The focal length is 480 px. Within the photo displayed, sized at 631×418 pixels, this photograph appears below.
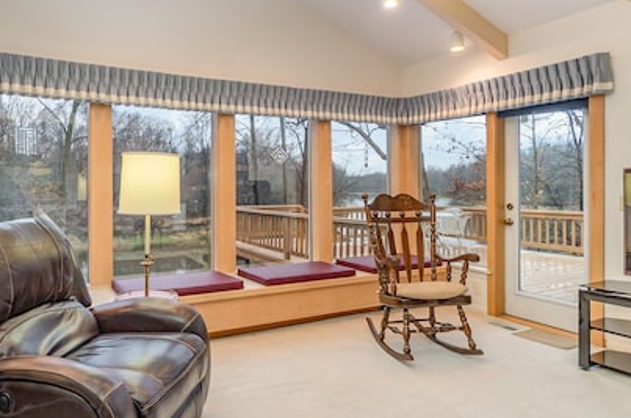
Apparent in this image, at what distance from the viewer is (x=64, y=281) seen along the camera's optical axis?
2292 mm

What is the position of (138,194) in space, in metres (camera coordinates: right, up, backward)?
(-1.03, 0.08, -2.70)

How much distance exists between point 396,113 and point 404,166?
58 centimetres

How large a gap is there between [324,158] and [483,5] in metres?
1.89

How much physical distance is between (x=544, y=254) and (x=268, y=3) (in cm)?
323

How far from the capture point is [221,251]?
4165 millimetres

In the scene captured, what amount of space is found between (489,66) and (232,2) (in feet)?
7.67

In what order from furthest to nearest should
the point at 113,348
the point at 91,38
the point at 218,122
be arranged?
the point at 218,122 > the point at 91,38 > the point at 113,348

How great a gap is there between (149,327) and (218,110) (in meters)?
2.16

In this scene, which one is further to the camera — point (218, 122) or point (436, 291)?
point (218, 122)

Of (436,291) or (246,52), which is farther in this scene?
(246,52)

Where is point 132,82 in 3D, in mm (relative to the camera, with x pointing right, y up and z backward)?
(-1426, 985, -3524)

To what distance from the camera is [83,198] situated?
354cm

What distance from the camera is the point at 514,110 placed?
431cm

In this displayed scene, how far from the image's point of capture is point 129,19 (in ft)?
11.6

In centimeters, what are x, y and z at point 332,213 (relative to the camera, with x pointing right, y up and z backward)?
(15, -4, -487)

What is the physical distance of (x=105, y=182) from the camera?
3566 mm

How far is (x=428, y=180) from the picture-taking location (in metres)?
5.19

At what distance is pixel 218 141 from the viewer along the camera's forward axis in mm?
4116

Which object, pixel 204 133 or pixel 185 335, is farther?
pixel 204 133

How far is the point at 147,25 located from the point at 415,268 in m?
3.06

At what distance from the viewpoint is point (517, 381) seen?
3092 mm

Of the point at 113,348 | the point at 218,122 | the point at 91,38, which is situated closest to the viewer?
the point at 113,348
